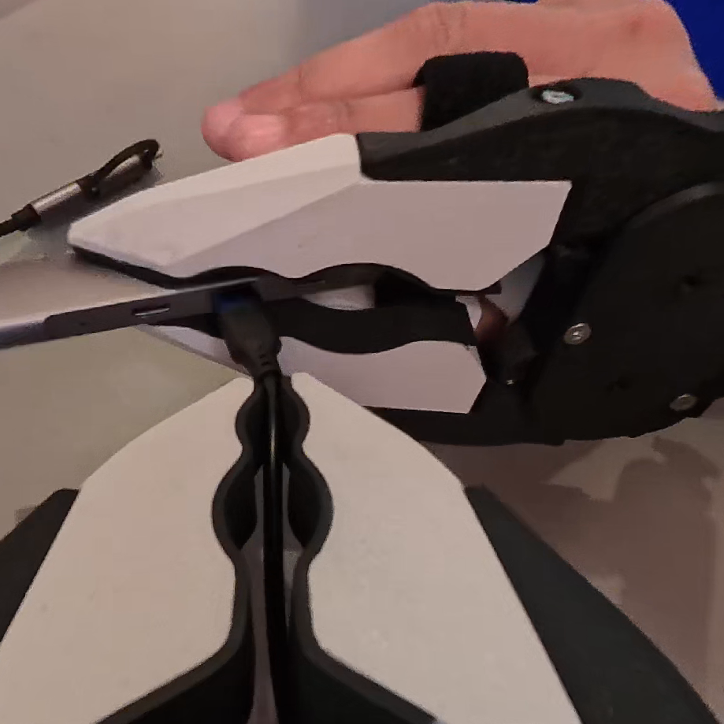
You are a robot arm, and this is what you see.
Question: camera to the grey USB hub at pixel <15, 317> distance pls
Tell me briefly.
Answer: Depth: 123 mm.

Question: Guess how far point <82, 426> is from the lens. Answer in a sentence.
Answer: I'd estimate 196 mm.

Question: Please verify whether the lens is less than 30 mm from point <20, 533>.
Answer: No.

